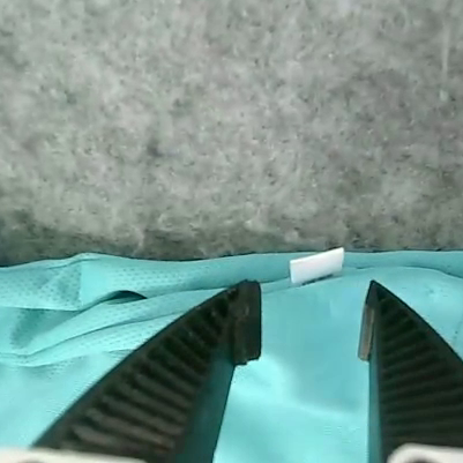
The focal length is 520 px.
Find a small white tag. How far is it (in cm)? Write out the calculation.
Position in the image: (315, 267)
Opposite edges: (290, 273), (343, 260)
Size in the image = √((343 − 290)² + (273 − 260)²) = 55 px
True size ≈ 1.6 cm
Depth = focal length × true size / size in the image = 520 × 1.6 / 55 = 15.1 cm
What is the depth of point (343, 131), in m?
0.139
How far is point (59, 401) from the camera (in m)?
0.164
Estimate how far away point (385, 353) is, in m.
0.105
